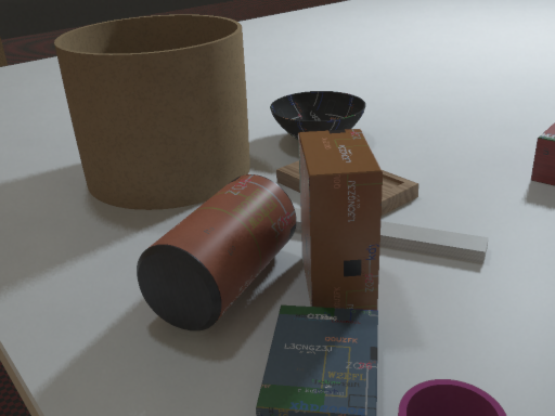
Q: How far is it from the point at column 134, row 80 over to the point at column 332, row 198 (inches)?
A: 8.9
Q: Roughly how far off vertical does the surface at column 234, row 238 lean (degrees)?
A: 44
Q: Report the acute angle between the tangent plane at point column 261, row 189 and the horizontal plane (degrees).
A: 23
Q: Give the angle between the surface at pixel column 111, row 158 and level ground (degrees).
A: 89
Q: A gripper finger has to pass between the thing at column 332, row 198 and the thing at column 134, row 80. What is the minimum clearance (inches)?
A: 5.3
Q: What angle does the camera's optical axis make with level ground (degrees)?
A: 28
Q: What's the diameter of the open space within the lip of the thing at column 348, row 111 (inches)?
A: 4.1
